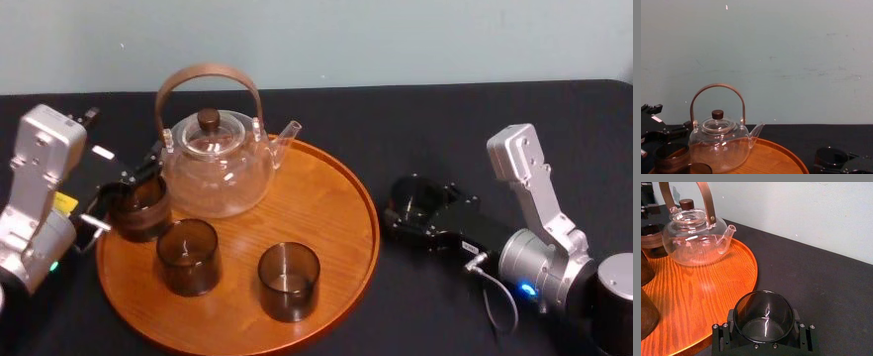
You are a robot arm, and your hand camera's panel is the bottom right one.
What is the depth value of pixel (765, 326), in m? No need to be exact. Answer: Close to 0.19 m.
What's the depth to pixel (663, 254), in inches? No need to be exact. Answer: Looks like 13 in.
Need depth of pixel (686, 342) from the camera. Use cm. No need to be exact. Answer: Roughly 18 cm.
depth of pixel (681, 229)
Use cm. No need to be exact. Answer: Approximately 27 cm.
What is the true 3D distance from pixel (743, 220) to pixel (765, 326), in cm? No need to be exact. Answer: Around 40 cm, point to point.
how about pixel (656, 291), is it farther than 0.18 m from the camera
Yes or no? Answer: Yes
